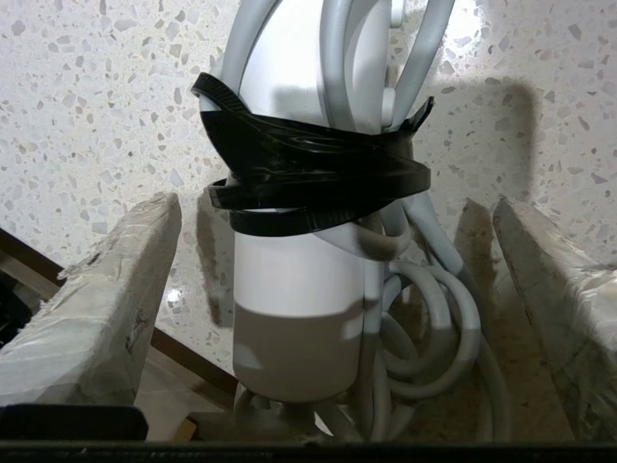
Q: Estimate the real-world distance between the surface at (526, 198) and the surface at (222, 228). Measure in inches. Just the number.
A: 4.2
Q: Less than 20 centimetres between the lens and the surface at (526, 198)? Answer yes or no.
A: yes
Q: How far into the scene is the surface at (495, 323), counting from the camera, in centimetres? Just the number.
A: 15.0
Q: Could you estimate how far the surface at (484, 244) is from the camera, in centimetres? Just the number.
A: 14.3
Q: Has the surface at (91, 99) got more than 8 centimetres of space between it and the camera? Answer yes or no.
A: yes
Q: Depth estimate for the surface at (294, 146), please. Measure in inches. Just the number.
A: 3.4
